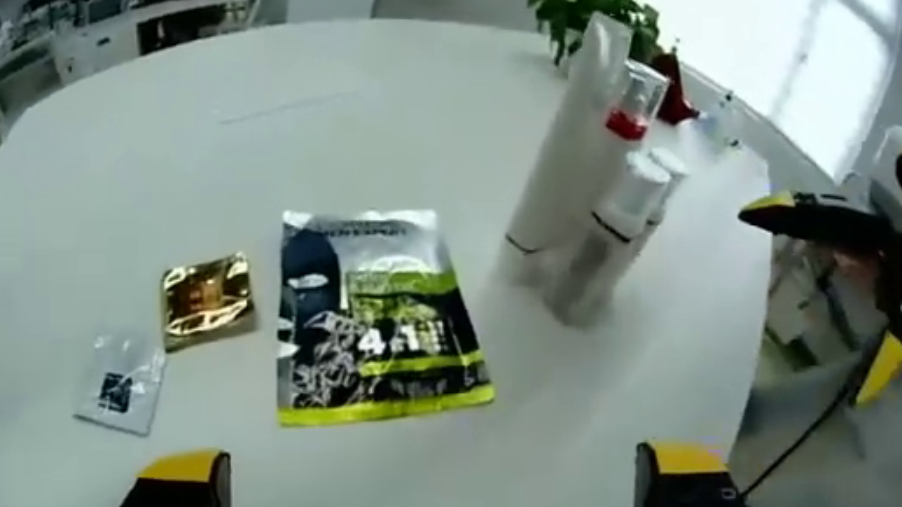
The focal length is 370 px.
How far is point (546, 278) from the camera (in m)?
0.273
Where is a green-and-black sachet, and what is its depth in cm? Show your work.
Position in the image: (371, 320)
Endpoints: (279, 319), (469, 316)
Size in pixels = √((469 − 279)² + (319 − 316)²) = 190 px
Physical size ≈ 11.9 cm
Distance from the camera = focal length × physical size / size in pixels = 370 × 11.9 / 190 = 23.2 cm
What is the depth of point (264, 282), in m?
0.229
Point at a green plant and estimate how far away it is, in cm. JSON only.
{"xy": [598, 2], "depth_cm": 62.8}
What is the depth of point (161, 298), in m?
0.204
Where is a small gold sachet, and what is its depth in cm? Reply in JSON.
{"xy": [205, 299], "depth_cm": 21.0}
